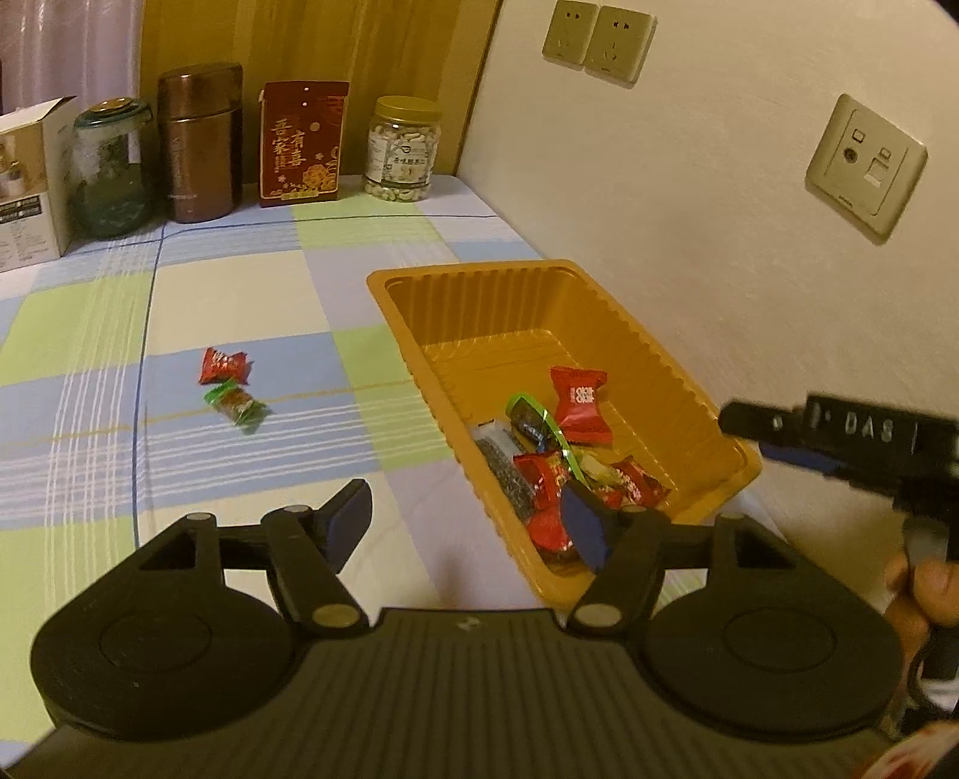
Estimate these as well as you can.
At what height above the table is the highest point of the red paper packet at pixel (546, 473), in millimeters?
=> Its top is 41mm up.
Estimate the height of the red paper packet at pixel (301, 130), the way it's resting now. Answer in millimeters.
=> It's 158mm tall.
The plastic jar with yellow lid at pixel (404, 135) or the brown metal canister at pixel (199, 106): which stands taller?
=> It's the brown metal canister.
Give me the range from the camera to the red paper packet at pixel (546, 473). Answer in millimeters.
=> About 267mm.
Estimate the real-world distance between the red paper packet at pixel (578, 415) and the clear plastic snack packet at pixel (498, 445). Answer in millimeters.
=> Somewhere around 75mm.
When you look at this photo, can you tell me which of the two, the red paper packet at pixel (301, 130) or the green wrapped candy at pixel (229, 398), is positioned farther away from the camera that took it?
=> That would be the red paper packet.
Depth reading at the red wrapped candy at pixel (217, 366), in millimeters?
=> It's about 301mm away.
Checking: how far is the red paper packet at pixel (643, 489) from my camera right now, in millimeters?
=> Roughly 301mm from the viewpoint.
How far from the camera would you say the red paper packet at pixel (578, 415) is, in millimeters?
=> Roughly 333mm.
